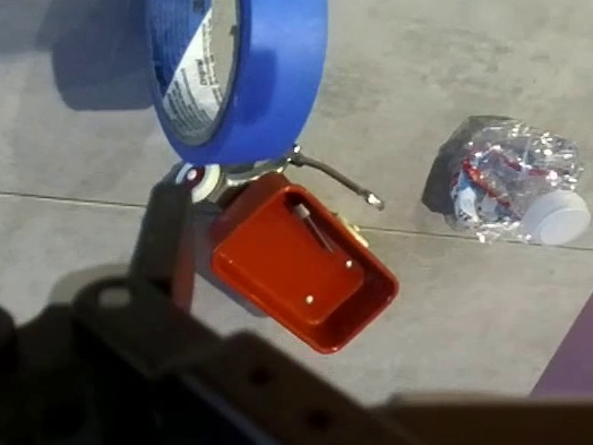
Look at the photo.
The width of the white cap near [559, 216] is 27 millimetres.
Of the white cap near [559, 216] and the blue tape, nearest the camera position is the blue tape.
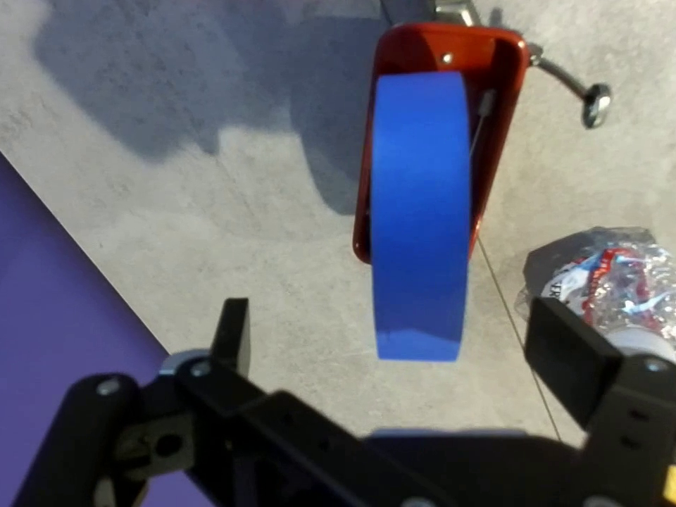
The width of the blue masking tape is 24 millimetres.
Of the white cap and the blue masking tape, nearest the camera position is the blue masking tape.
